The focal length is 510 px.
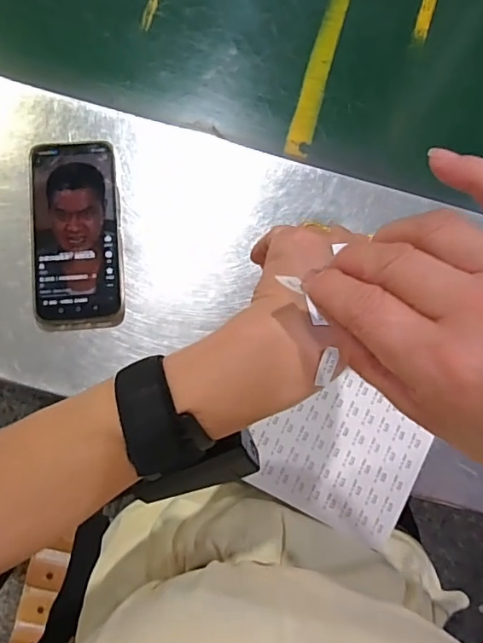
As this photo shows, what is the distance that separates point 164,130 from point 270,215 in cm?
13.1

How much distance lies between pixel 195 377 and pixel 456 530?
105.6 centimetres

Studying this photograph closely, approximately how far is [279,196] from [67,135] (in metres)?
0.202

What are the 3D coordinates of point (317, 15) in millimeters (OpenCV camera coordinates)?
(80, -321, 533)

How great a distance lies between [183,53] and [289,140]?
142 millimetres

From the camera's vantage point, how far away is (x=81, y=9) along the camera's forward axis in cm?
51.4

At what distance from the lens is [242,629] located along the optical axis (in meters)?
0.252

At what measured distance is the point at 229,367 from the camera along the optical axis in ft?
0.787

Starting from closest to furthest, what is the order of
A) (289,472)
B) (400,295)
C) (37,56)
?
(400,295) < (289,472) < (37,56)

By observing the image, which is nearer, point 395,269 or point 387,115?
point 395,269

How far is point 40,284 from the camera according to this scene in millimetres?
434

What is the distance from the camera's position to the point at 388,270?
190 mm

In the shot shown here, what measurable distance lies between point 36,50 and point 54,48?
0.018m

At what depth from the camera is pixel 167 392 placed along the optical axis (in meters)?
0.238

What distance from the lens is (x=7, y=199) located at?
44.9 cm

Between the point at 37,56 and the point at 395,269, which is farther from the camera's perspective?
the point at 37,56

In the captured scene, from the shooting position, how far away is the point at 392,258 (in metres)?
0.191

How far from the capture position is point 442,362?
0.167 metres

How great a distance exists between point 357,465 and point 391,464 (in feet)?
0.098

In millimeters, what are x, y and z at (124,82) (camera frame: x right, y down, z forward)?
(-117, -238, 502)

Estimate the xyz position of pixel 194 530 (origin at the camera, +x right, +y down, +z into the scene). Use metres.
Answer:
(-0.039, 0.172, 0.418)

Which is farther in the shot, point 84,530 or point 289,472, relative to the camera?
point 84,530

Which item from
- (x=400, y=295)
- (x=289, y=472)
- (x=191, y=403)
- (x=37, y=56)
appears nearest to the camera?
(x=400, y=295)
